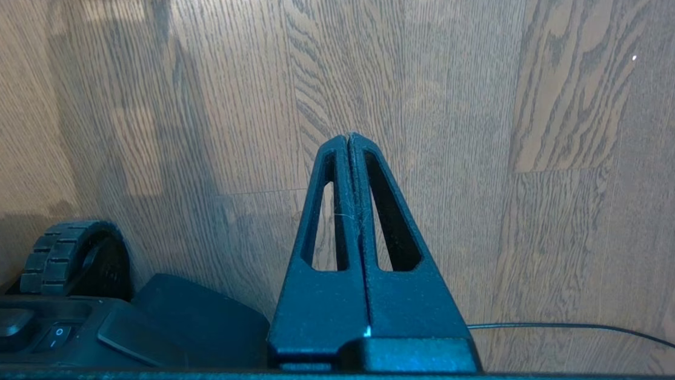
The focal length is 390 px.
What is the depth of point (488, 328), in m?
0.586
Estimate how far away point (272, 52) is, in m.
0.438
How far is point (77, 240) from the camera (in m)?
0.458
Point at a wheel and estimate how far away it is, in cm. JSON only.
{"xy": [76, 265], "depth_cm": 45.3}
